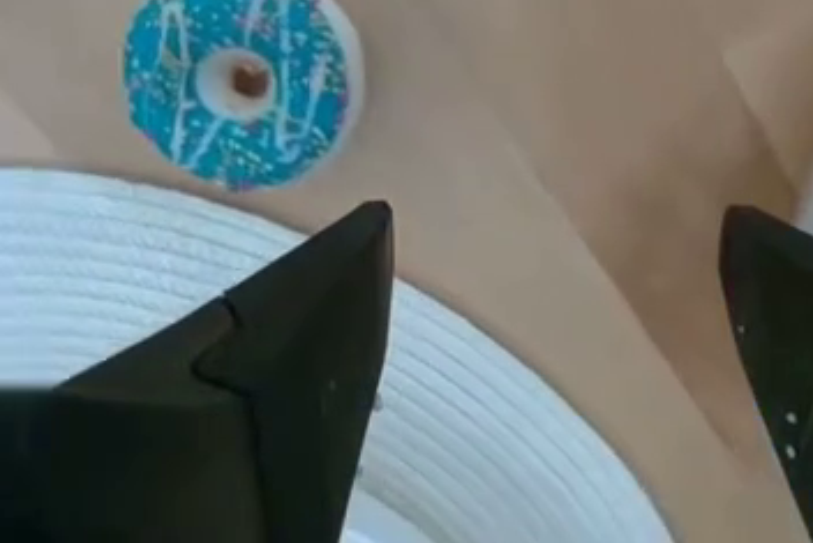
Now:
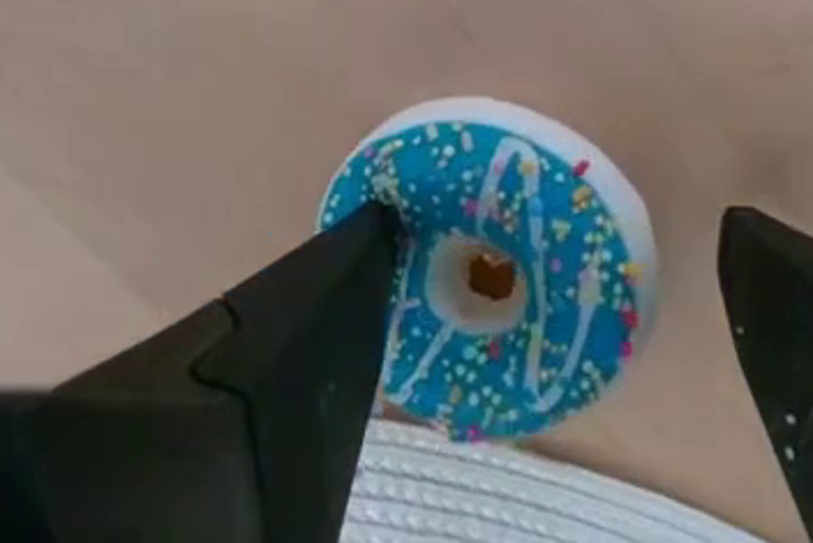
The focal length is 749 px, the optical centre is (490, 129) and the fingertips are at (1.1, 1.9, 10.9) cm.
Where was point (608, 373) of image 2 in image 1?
[330, 134]
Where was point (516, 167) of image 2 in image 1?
out of view
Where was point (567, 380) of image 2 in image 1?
[303, 140]
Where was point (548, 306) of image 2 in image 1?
[290, 91]
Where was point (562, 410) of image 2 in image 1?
[302, 160]
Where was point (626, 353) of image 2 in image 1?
[341, 121]
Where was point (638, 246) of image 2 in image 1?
[350, 51]
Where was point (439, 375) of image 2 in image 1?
[216, 148]
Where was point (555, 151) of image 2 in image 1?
out of view
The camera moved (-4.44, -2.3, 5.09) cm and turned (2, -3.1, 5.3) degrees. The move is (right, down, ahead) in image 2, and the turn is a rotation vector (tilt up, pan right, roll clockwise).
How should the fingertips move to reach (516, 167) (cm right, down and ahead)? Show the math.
Same point in image 1: out of view, so can't triangulate
Depth by eye ≈ 9.8 cm
Right of the camera = (x - centre x) × depth / focal length = (516 - 490) × 9.8 / 749 = 0.3 cm
Down from the camera = (y - centre y) × depth / focal length = (167 - 129) × 9.8 / 749 = 0.5 cm
From the fingertips = (right, down, depth) - fingertips = (0.3, 0.5, 9.8) - (1.1, 1.9, 10.9) = (-0.8, -1.4, -1.1) cm
Between the fingers? maybe
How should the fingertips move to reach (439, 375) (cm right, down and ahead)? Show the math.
Same point in image 1: (216, 148)
Lens distortion: small
Corrected for the turn = (216, 148) rotated by (-2, 3.1, -5.3) degrees = (265, 197)
Shift in y = 197 - 375 = -178 px
Pixels from centre = 197 - 129 = 68 px
Depth = (focal length × move down - pixels from centre × move ahead) / shift = (749 × (-2.3) - 68 × 5.09) / (-178) = (-1722.7 - 346.12) / (-178) = -2068.82 / (-178) = 11.6 cm
Right of the camera = (x - centre x) × depth / focal length = (439 - 490) × 11.6 / 749 = -0.8 cm
Down from the camera = (y - centre y) × depth / focal length = (375 - 129) × 11.6 / 749 = 3.8 cm
From the fingertips = (right, down, depth) - fingertips = (-0.8, 3.8, 11.6) - (1.1, 1.9, 10.9) = (-1.9, 1.9, 0.7) cm
Between the fingers? no
